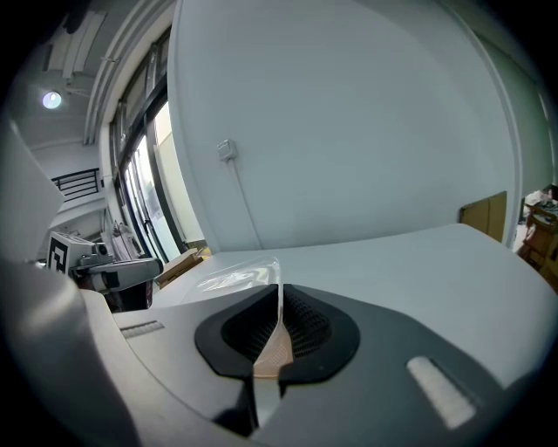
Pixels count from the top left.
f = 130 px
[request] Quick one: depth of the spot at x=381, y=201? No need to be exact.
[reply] 46 cm
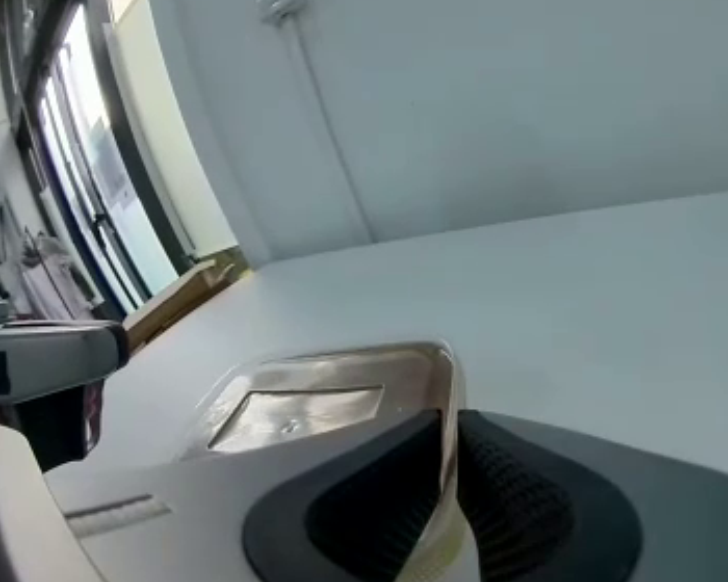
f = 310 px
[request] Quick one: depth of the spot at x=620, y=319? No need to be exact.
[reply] 19 cm
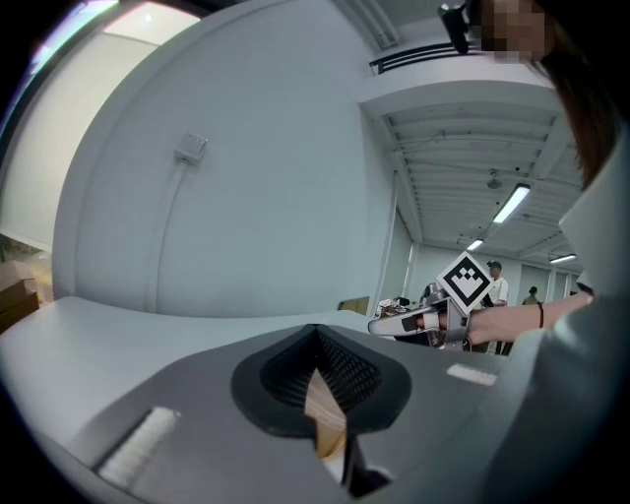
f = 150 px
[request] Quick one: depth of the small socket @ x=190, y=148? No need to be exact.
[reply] 32 cm
